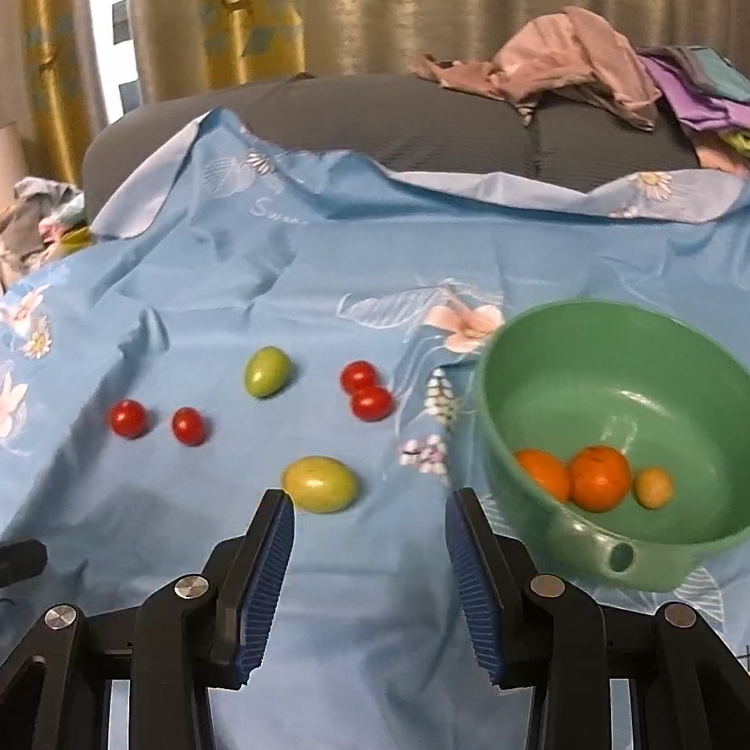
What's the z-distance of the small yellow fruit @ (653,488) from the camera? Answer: 10 in
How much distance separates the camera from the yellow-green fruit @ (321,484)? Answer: 10 in
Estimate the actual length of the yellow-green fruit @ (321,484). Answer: 2 in
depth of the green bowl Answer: 12 in
